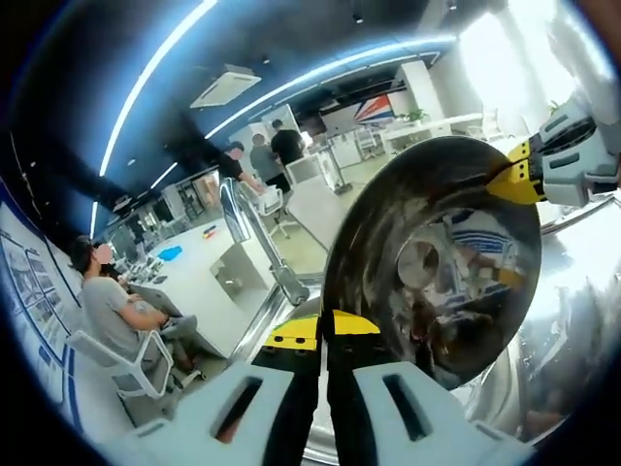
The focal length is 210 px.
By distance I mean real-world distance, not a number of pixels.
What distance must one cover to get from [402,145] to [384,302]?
477.7cm

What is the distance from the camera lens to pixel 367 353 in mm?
66

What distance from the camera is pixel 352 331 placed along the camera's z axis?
82 mm

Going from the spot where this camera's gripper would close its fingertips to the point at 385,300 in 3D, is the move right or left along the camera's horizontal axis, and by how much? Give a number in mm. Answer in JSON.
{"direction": "right", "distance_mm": 50}

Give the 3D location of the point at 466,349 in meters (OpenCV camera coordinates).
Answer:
(0.108, 0.093, 0.096)

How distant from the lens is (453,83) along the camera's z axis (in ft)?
11.922

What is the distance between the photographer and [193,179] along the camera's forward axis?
4.815 meters

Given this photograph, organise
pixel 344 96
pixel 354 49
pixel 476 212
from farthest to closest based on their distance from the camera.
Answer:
pixel 344 96 > pixel 354 49 > pixel 476 212

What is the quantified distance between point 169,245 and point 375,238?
247.6 centimetres

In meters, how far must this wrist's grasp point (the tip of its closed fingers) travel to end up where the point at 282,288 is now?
0.310

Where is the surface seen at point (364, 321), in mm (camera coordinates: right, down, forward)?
(23, 49, 90)

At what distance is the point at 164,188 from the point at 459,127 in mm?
7475

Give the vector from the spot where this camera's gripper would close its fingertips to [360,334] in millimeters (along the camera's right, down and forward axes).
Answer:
(22, -1, -45)

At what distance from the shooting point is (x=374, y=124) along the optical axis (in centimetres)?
528.9

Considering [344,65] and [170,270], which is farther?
[344,65]

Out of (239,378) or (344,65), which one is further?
(344,65)

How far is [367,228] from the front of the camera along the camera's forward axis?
0.395 feet

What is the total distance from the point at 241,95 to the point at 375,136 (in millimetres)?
3839

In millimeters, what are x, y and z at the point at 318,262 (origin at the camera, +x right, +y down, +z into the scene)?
(22, 432, 2173)

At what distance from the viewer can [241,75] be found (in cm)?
236.3

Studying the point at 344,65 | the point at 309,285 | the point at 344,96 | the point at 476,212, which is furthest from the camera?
the point at 344,96

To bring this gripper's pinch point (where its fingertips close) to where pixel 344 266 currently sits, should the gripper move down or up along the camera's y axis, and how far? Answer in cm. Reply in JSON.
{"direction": "up", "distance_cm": 2.5}

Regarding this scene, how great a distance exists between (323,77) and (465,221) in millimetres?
5046

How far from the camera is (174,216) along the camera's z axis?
4.815 meters

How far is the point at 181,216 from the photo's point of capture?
16.090 ft

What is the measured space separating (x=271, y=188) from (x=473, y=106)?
16.808 feet

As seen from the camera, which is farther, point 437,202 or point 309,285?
point 309,285
